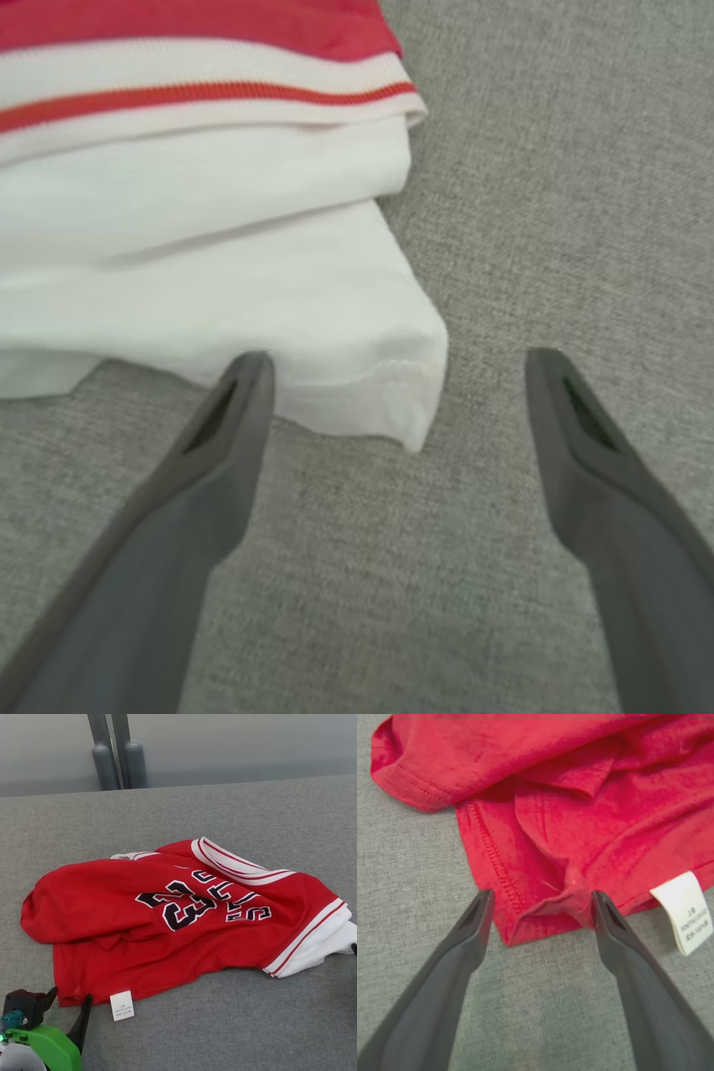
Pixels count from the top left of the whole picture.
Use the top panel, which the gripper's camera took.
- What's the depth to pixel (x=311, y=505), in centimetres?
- 12.2 centimetres
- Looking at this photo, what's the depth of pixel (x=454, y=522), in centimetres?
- 12.3 centimetres
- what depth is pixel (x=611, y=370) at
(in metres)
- 0.132 metres
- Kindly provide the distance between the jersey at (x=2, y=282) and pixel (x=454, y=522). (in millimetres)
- 92 millimetres
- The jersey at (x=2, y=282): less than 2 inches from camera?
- no
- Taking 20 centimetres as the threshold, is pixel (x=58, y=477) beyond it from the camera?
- no
